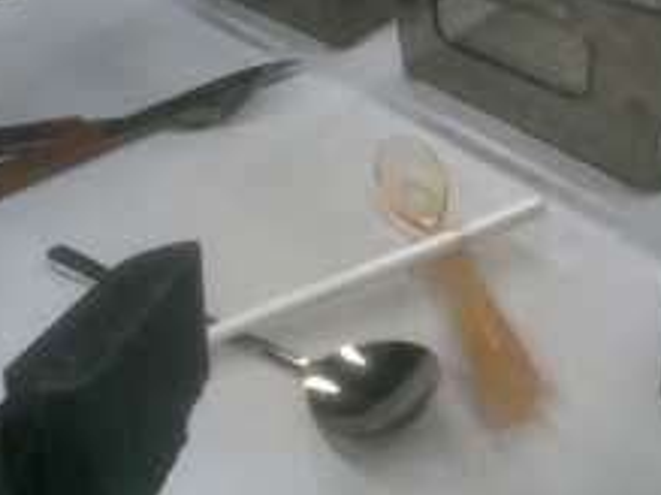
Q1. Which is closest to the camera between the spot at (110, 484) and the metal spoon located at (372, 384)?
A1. The spot at (110, 484)

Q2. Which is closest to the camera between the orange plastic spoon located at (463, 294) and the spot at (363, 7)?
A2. The orange plastic spoon located at (463, 294)

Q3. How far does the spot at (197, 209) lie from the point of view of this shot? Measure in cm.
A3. Around 29 cm

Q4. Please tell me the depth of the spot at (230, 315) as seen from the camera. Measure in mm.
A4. Around 248 mm

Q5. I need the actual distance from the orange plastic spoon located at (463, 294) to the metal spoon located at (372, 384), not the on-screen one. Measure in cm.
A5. Around 5 cm

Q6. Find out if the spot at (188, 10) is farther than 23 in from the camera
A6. Nope

